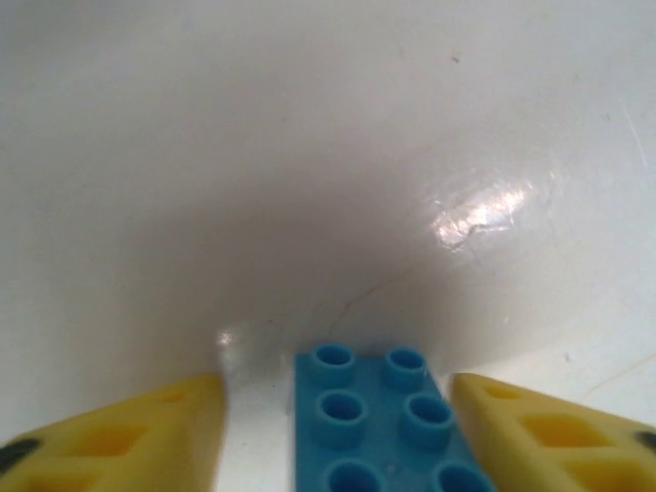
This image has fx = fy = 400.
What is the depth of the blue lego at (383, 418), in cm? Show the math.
Physical size ≈ 2.9 cm
Edges: (295, 418), (455, 418)
Size in the image = 455 - 295 = 160 px
Depth = focal length * physical size / size in the image = 400 * 2.9 / 160 = 7.2 cm
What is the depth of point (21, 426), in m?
0.09
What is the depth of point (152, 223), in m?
0.08
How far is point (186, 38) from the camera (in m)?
0.07
